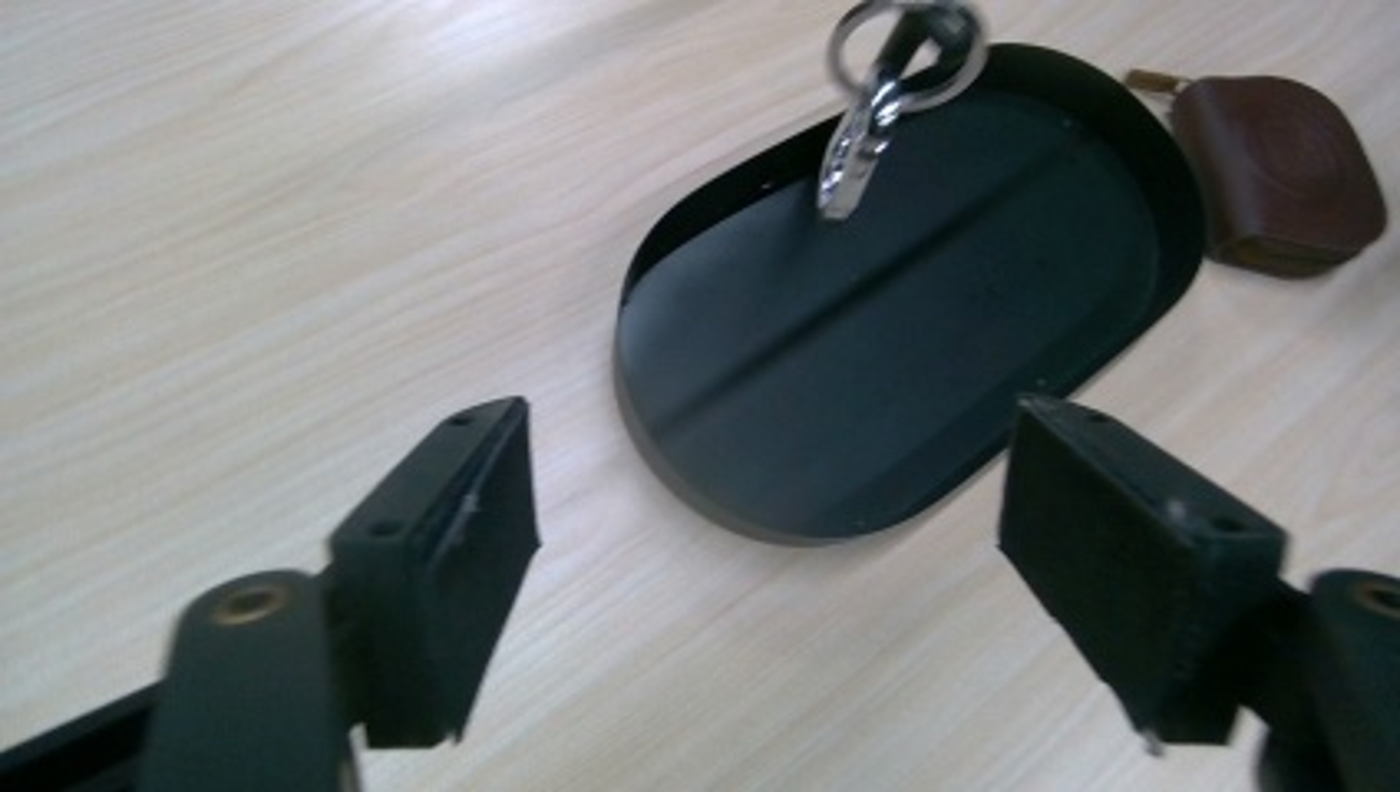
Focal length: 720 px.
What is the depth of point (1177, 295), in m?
0.323
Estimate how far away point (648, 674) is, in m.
0.254
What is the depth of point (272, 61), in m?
0.309
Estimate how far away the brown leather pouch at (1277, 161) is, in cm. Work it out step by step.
Actual size ≈ 10.7 cm
Endpoints: (1253, 76), (1310, 276)
Size in pixels = √((1310 − 1253)² + (276 − 76)²) = 208 px
Depth = focal length × actual size ÷ size in pixels = 720 × 10.7 ÷ 208 = 37.0 cm
